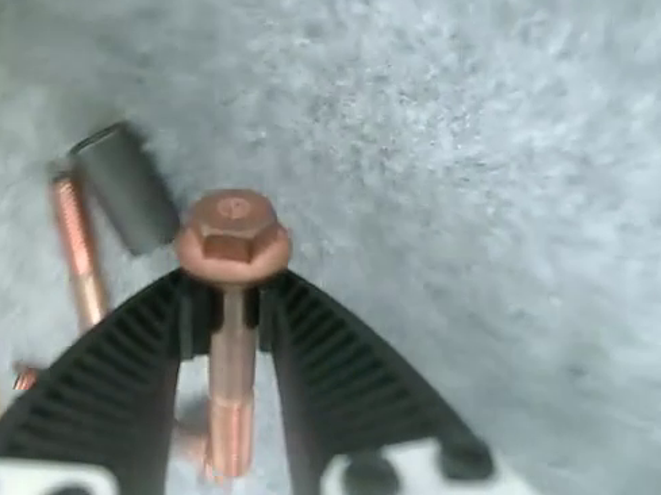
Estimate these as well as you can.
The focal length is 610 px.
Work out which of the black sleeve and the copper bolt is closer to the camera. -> Pretty sure it's the copper bolt.
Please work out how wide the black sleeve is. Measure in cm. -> It measures about 1.8 centimetres.
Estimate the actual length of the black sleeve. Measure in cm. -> Roughly 3.5 centimetres.
